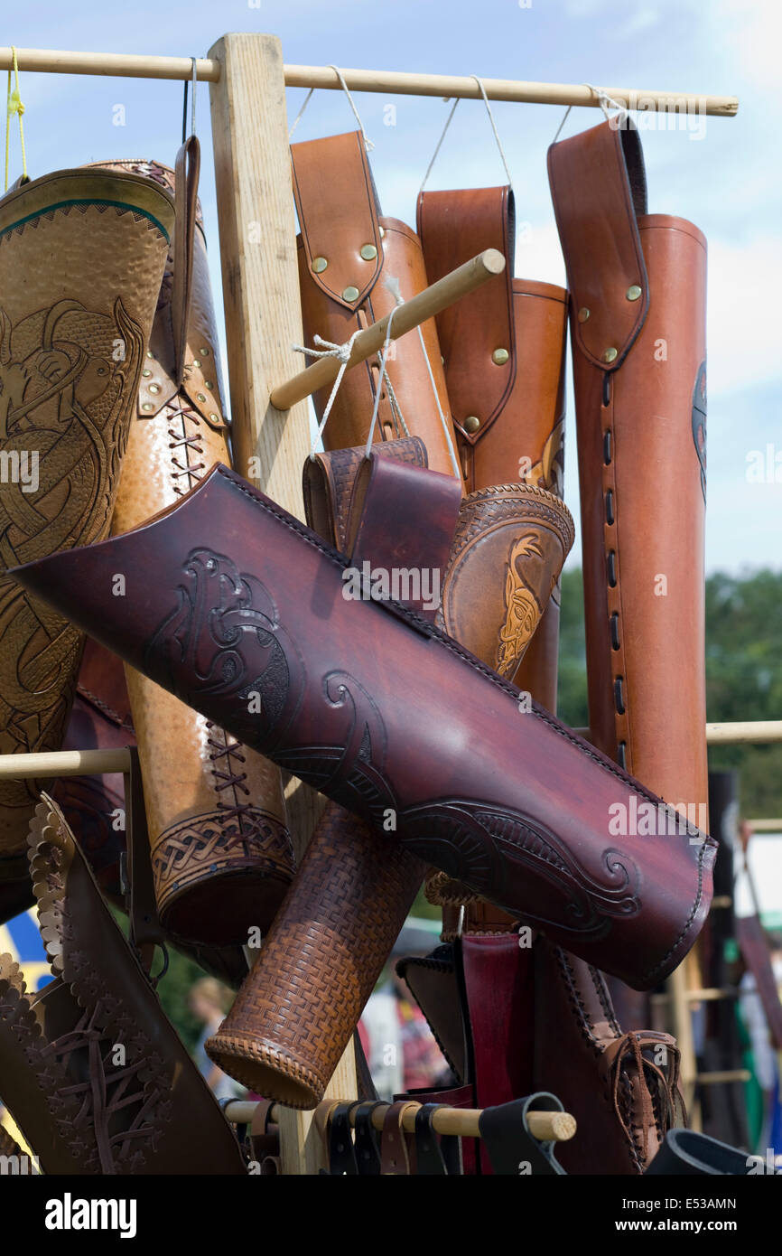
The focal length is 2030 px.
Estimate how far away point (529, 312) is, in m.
1.71
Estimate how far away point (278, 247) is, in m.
1.60
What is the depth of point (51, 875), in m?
1.46
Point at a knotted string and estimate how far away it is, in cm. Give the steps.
Location: (493, 131)
Edge pixels: (422, 191), (482, 82)
Size in pixels = √((482 − 422)² + (191 − 82)²) = 124 px
Physical size ≈ 10.4 cm
Distance from the camera = focal length × physical size ÷ size in pixels = 2030 × 10.4 ÷ 124 = 170.3 cm
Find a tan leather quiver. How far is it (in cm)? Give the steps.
Location: (173, 741)
Edge pixels: (154, 164), (218, 942)
Size in pixels = √((218 − 154)² + (942 − 164)²) = 781 px
Physical size ≈ 57.2 cm
Distance from the camera = focal length × physical size ÷ size in pixels = 2030 × 57.2 ÷ 781 = 148.7 cm
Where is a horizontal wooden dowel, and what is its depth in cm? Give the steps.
Location: (507, 88)
Edge pixels: (285, 73), (737, 103)
Size in pixels = √((737 − 285)² + (103 − 73)²) = 453 px
Physical size ≈ 37.8 cm
Distance from the camera = focal length × physical size ÷ size in pixels = 2030 × 37.8 ÷ 453 = 169.4 cm
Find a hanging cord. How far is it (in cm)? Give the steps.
Location: (343, 367)
Edge pixels: (312, 461), (331, 342)
Size in pixels = √((331 − 312)² + (461 − 342)²) = 121 px
Physical size ≈ 8.7 cm
Distance from the camera = focal length × physical size ÷ size in pixels = 2030 × 8.7 ÷ 121 = 146.0 cm
